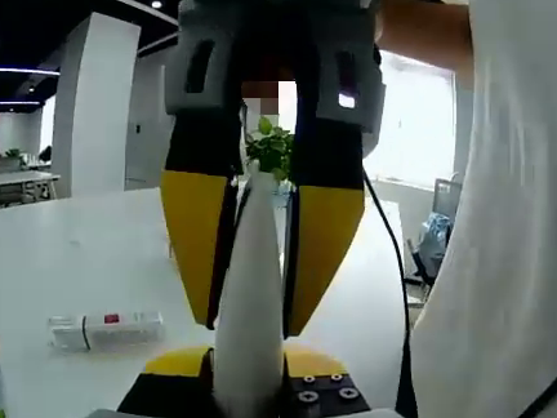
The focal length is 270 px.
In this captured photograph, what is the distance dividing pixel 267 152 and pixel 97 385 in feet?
3.532

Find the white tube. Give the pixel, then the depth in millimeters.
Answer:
[106, 330], 202 millimeters

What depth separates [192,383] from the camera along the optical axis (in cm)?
7.2

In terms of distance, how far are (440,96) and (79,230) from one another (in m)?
2.816

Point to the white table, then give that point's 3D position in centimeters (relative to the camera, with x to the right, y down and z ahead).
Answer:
[9,271], at (-43.1, 9.7, 26.9)

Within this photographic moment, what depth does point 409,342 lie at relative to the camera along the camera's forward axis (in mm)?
271

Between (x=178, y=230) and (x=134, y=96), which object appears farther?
(x=134, y=96)

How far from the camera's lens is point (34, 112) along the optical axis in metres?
3.926

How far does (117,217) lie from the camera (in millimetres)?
678

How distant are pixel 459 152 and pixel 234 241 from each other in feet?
8.821

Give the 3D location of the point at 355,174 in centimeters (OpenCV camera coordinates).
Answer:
(2.6, -1.2, 9.0)

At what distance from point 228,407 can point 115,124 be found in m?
3.084

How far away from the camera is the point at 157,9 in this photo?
7.346 ft

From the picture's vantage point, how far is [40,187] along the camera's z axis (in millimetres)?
2442

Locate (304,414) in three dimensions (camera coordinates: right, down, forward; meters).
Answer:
(0.010, 0.057, 0.060)

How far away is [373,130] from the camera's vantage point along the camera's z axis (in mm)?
94

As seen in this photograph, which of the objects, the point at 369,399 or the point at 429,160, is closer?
the point at 369,399

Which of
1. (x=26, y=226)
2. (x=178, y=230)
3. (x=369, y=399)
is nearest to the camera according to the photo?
(x=178, y=230)

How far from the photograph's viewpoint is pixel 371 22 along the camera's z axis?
0.094 metres
